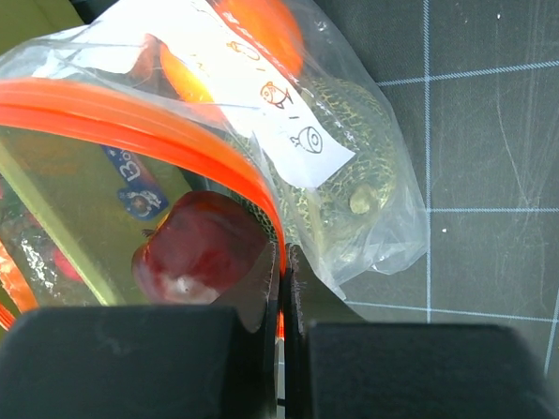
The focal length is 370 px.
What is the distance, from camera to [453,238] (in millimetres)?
313

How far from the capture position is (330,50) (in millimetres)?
262

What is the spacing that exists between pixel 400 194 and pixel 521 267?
0.13 meters

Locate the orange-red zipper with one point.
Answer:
[129,112]

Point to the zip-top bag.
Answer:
(391,216)

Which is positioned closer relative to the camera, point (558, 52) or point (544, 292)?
point (558, 52)

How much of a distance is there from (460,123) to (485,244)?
0.352ft

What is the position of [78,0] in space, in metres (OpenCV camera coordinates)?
(-0.186, -0.193, 0.339)

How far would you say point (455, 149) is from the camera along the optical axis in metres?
0.28

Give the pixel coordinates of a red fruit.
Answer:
(199, 248)

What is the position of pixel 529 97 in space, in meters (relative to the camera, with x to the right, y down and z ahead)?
(0.174, -0.078, 0.247)

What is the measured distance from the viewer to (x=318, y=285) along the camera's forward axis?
0.322ft

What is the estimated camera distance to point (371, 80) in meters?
0.28

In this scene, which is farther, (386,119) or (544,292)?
(544,292)

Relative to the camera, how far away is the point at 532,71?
24.1cm

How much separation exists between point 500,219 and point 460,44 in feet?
0.46

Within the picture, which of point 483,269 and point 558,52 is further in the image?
point 483,269

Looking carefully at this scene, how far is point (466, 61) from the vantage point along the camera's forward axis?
0.25 m

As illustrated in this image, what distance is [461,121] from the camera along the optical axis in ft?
0.88

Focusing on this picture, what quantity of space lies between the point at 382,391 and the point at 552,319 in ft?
1.23
